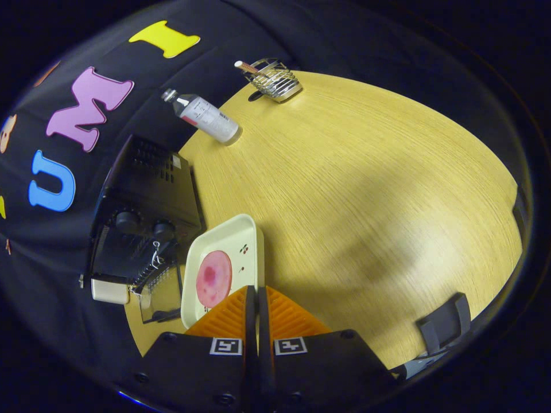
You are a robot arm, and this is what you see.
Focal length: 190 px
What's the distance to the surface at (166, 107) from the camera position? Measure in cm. 52.3 centimeters
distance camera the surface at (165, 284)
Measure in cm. 31.9 centimeters
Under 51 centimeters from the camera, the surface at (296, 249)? Yep
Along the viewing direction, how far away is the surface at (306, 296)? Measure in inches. 7.2 inches
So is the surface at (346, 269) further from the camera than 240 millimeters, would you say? Nope
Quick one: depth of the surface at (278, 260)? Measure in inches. 8.6 inches
